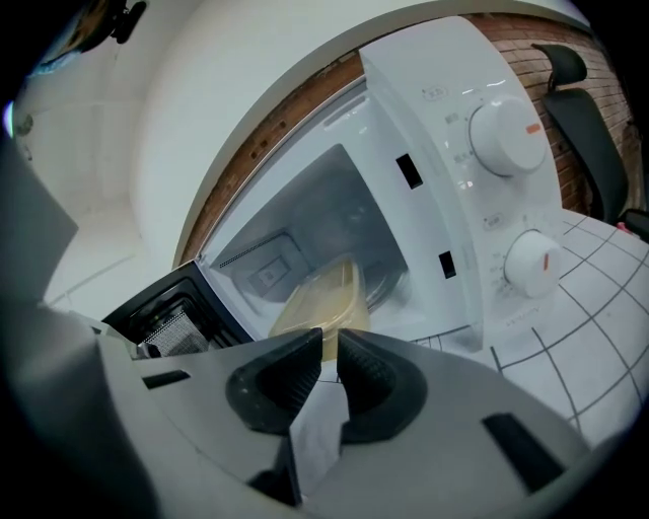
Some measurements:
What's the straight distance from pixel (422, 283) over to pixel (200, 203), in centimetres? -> 108.2 centimetres
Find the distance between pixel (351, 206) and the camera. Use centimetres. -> 36.5 centimetres
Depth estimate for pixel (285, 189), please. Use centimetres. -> 12.9 centimetres
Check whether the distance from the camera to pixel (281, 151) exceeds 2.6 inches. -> yes
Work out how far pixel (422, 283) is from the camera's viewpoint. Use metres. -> 0.119 metres
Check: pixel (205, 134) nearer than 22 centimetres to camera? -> no
